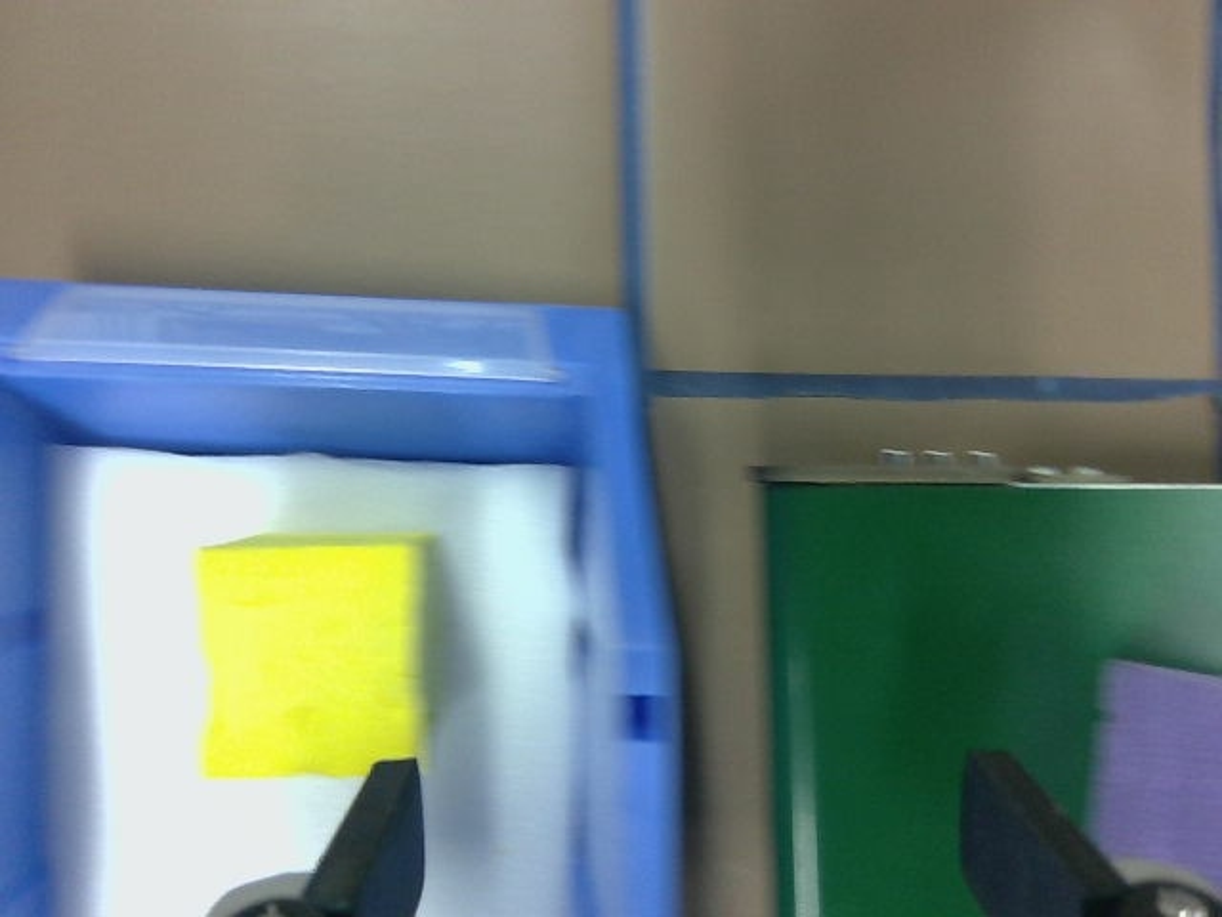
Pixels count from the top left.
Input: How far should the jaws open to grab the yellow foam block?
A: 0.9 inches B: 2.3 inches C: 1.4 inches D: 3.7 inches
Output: B
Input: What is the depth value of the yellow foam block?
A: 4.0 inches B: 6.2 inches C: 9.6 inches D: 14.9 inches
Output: C
